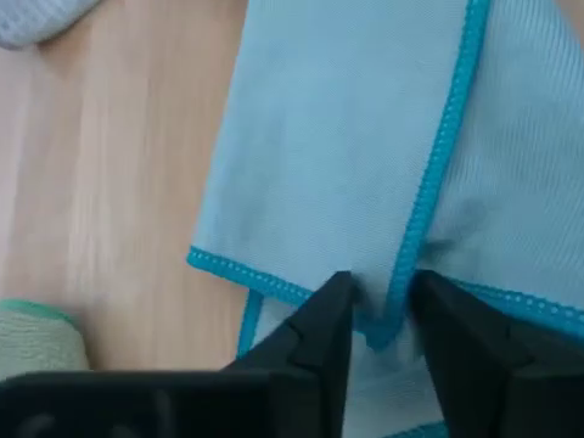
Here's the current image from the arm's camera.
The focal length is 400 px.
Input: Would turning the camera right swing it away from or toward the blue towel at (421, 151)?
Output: Toward.
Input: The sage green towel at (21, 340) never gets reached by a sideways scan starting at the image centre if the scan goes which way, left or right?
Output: Right.
